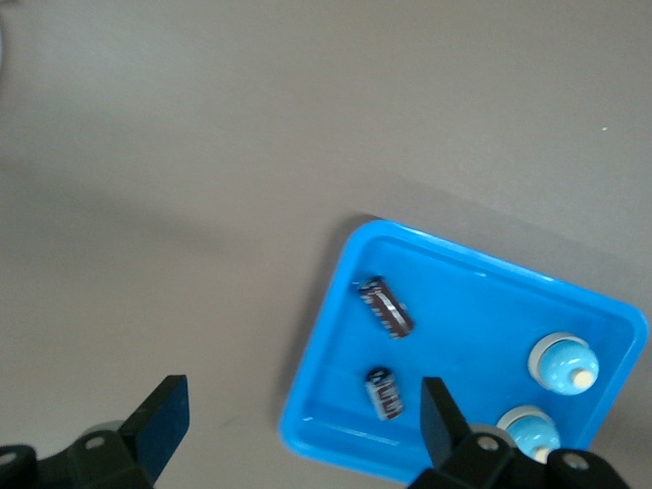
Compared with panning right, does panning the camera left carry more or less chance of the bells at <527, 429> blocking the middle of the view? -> less
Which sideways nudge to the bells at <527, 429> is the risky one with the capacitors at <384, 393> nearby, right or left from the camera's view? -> left
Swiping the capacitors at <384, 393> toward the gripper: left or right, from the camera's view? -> left
